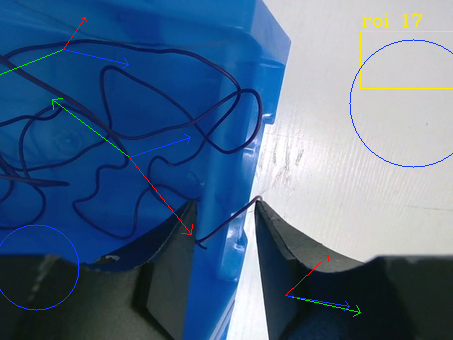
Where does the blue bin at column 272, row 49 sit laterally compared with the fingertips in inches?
0.8 inches right.
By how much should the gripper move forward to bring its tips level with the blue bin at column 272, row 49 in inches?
1.0 inches.
